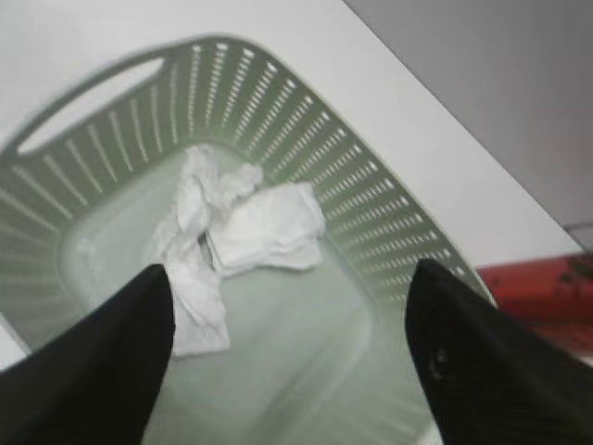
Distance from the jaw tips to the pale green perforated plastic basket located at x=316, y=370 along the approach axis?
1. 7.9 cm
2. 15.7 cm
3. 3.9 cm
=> 2
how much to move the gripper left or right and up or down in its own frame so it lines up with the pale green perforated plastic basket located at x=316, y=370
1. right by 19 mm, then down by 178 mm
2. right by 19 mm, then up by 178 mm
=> 1
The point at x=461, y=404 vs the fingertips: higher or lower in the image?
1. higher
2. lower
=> 2
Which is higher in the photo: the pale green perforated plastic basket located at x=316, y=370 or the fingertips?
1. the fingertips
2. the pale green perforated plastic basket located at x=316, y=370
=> 1
